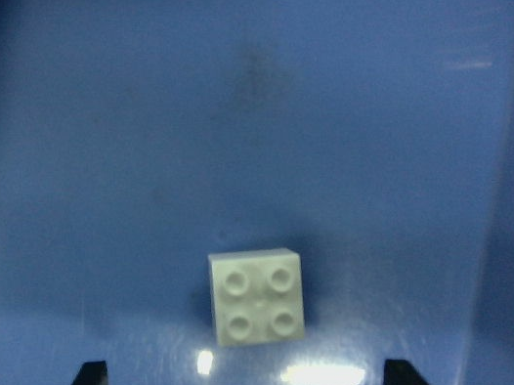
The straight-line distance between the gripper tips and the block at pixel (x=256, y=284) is 4 cm.
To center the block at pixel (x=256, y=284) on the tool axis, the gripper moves 1 cm to the right and 2 cm up.
